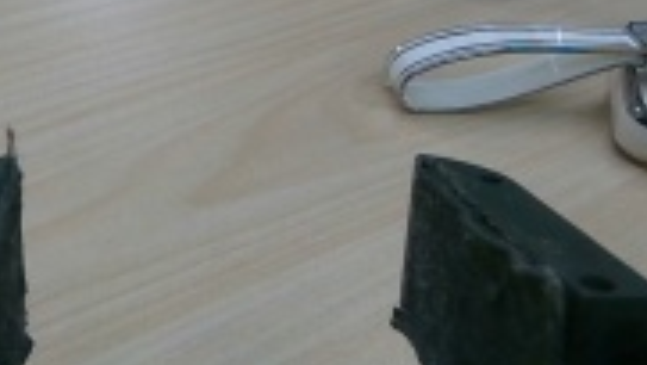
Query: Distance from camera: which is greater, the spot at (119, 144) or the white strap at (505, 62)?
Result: The white strap at (505, 62) lies farther out.
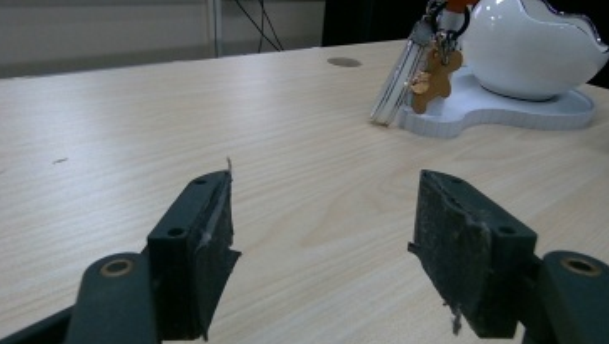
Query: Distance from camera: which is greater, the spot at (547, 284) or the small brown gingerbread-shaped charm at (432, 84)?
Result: The small brown gingerbread-shaped charm at (432, 84) lies farther out.
